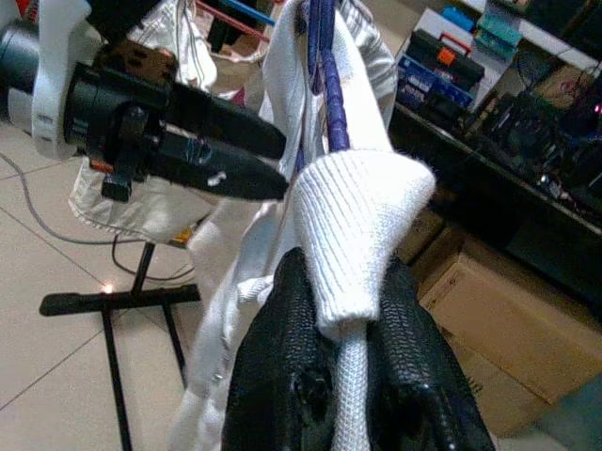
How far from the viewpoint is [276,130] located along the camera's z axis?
9.09 inches

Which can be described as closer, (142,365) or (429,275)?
(142,365)

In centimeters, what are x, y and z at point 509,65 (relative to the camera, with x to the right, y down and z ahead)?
(67.4, -50.8, 121.3)

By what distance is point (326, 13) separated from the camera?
142 millimetres

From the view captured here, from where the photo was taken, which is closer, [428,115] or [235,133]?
[235,133]

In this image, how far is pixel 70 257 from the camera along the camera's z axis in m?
1.024

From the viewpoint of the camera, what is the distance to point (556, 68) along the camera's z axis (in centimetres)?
120.2

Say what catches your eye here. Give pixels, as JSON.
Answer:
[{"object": "purple hanger", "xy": [325, 85]}]

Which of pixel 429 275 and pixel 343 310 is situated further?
pixel 429 275

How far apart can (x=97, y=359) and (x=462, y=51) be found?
4.512 ft

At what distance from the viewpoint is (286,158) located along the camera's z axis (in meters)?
0.222

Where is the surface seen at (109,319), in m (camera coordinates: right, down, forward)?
(-0.479, 0.246, 0.932)

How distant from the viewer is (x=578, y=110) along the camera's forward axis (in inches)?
42.32

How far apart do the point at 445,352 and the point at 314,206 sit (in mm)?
34

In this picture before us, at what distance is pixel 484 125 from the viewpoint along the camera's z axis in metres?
1.101

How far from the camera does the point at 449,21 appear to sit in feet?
3.904

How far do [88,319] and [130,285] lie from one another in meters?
0.140

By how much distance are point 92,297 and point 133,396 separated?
0.876 feet
